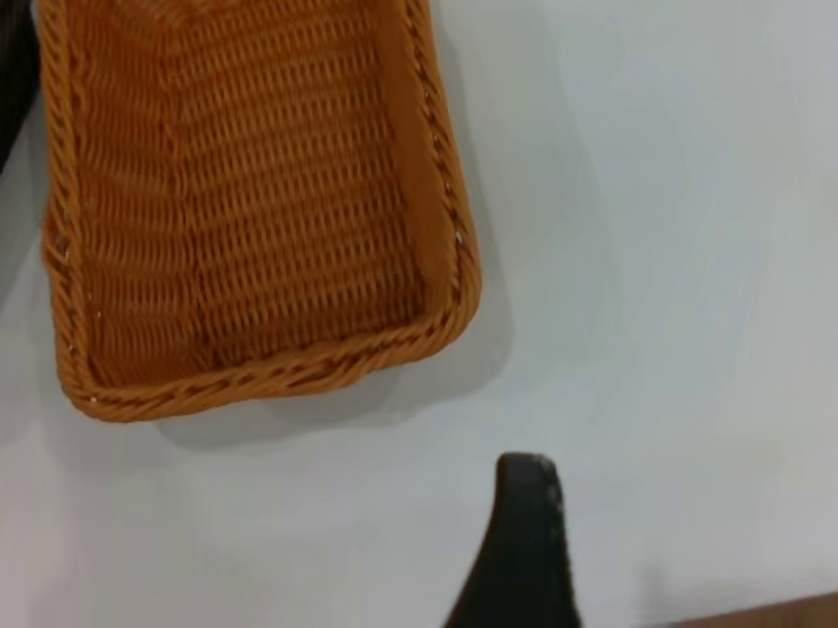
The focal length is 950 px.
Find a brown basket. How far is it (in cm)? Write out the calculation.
Location: (260, 232)
Endpoints: (49, 159), (445, 108)
Size in the image = √((445 − 49)² + (159 − 108)²) = 399 px
True size ≈ 19.9 cm
Depth = focal length × true size / size in the image = 950 × 19.9 / 399 = 47.4 cm
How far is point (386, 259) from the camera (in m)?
0.501
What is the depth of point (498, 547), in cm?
10.0
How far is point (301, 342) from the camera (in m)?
0.494
